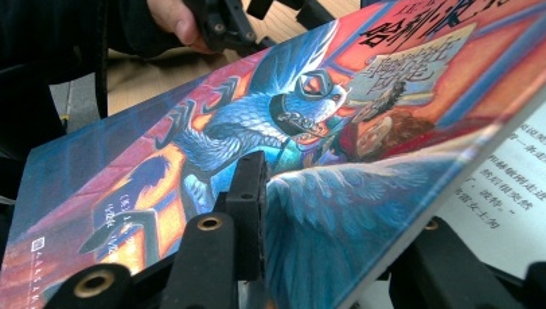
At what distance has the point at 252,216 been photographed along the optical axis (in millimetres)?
73

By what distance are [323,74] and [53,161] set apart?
175mm

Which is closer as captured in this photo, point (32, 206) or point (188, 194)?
point (188, 194)

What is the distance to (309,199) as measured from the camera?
83 millimetres

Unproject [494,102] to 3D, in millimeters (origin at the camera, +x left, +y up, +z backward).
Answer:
(-45, 11, -58)

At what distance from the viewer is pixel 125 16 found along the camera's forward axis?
26.8 cm

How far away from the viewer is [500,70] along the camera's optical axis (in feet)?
0.201

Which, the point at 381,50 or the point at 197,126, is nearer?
the point at 381,50

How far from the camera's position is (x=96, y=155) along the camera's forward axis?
0.177 m

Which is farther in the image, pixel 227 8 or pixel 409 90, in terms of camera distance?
pixel 227 8

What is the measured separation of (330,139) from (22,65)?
1.165ft

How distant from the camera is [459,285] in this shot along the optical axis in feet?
0.167

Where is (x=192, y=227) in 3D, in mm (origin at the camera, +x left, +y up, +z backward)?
(18, -17, -67)

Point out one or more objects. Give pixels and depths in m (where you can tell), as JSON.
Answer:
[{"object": "cover", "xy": [261, 114], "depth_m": 0.138}, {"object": "printed page", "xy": [503, 175]}]

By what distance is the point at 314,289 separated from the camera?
2.67 inches

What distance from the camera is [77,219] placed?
13.6cm

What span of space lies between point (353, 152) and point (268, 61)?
106 millimetres

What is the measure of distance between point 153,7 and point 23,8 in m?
0.125
